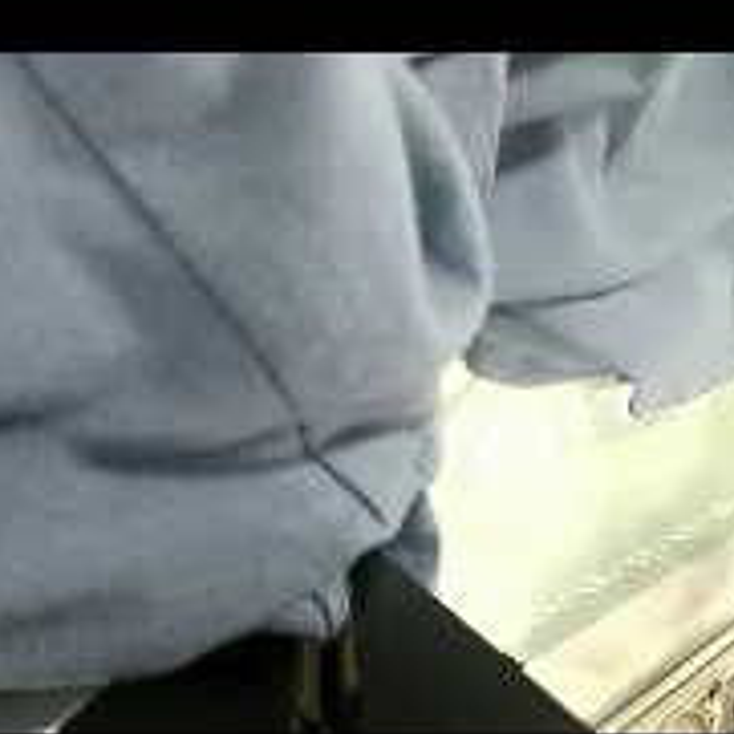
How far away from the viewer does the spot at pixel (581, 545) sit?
36.1 centimeters.
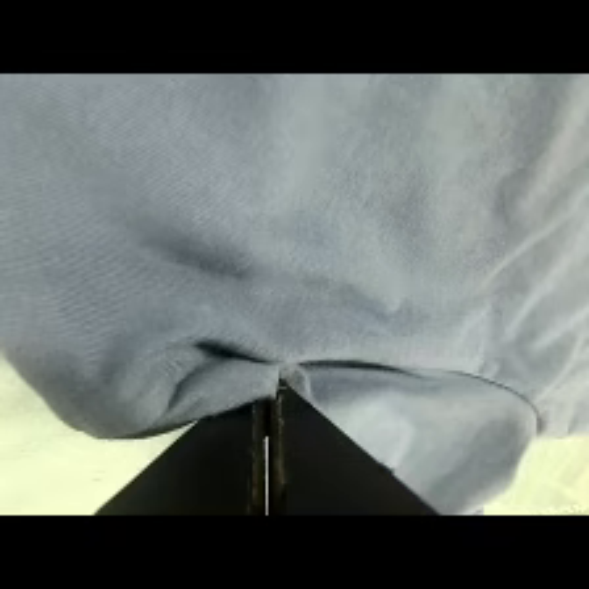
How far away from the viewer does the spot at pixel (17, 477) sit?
16.3 centimeters.
